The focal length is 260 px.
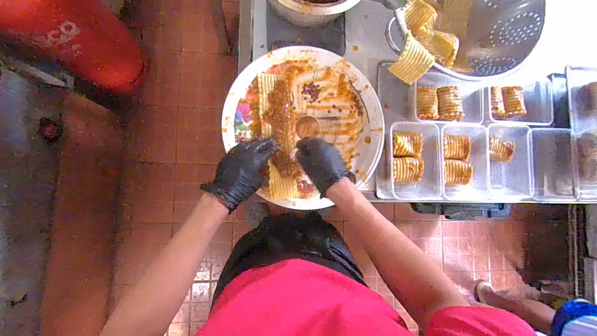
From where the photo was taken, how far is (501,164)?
63.8cm

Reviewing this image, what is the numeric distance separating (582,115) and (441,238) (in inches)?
41.44

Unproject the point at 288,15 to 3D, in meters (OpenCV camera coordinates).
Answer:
(-0.022, -0.333, 0.558)

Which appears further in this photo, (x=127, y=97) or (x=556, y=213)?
(x=556, y=213)

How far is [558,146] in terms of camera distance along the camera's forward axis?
2.127 feet

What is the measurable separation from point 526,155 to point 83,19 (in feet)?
4.565

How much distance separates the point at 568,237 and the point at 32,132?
2.409m

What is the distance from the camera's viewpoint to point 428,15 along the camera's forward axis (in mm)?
593

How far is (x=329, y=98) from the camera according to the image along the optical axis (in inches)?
23.36

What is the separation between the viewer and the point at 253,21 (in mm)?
581

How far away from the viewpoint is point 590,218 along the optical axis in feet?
4.303

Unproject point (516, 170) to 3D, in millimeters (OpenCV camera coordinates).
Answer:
(530, 6, 622)

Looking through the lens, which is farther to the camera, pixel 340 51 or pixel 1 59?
pixel 1 59

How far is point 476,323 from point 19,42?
1.213 meters

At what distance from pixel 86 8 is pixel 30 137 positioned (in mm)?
479

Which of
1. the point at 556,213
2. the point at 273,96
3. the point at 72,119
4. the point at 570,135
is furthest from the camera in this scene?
the point at 556,213

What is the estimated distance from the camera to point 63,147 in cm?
87.6

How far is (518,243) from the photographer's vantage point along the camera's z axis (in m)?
1.543

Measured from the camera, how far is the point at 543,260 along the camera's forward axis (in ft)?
4.850

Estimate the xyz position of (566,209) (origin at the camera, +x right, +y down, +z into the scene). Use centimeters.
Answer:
(145.0, 22.6, 138.4)

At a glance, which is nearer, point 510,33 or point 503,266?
point 510,33

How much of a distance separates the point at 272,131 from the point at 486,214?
3.056 feet

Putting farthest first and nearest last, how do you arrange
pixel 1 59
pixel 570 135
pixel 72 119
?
1. pixel 72 119
2. pixel 1 59
3. pixel 570 135
